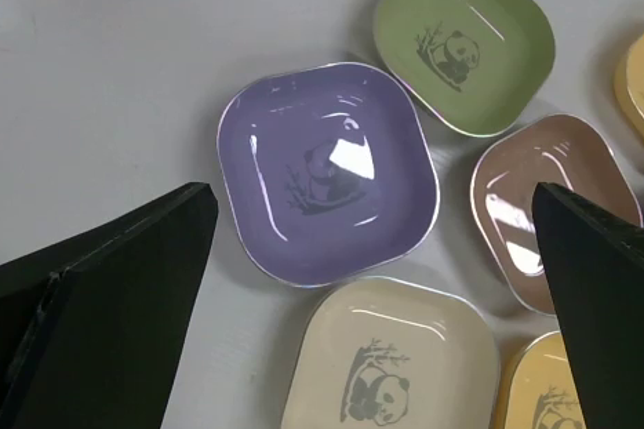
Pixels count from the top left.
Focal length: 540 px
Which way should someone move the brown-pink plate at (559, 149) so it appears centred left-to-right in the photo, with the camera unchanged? left
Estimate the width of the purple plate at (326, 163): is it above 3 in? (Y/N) Y
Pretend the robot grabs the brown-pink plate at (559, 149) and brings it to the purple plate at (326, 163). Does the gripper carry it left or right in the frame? left
